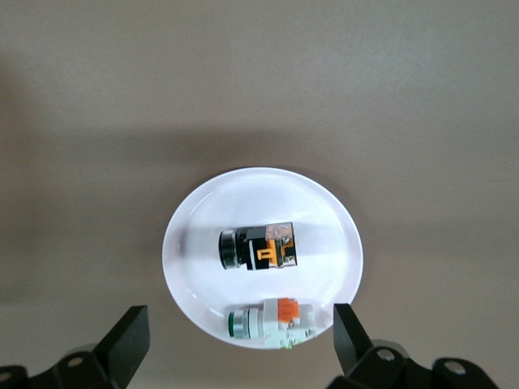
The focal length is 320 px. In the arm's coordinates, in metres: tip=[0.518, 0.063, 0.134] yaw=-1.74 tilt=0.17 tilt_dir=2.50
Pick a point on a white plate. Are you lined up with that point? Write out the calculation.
White plate: at (253, 196)
Where the gripper would land: (257, 228)
Gap right in the image ≈ -0.004 m
Gap up in the image ≈ 0.025 m
Image right, in the arm's axes = (cos(yaw), sin(yaw)) = (cos(-1.74), sin(-1.74)) = (-0.168, -0.986)
Image up, in the arm's axes = (-sin(yaw), cos(yaw)) = (0.986, -0.168)
Move = gap right × image right + gap up × image up = -0.004 × (-0.168, -0.986) + 0.025 × (0.986, -0.168) = (0.025, 0.000) m
Target = tip + move = (0.518, 0.063) + (0.025, 0.000) = (0.543, 0.063) m
Length of the move = √(0.025² + 0.000²) = 0.025 m
Lined up (within 0.02 m)? 0.025 ≥ 0.02, so no
